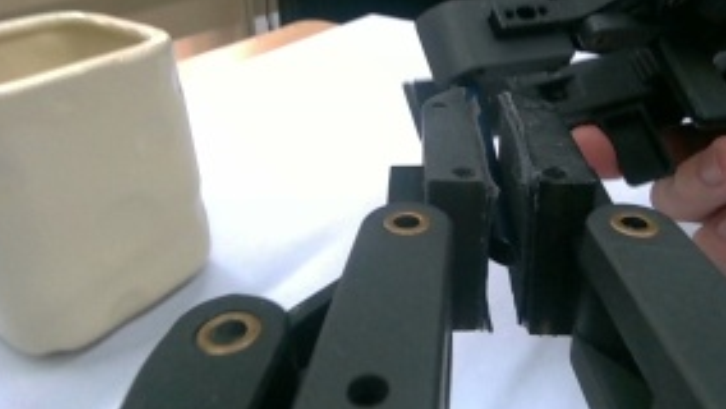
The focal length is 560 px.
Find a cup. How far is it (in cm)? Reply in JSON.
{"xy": [44, 154], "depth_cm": 17.3}
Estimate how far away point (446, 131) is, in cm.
10.0
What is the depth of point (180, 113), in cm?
21.5
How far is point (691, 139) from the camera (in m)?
0.193
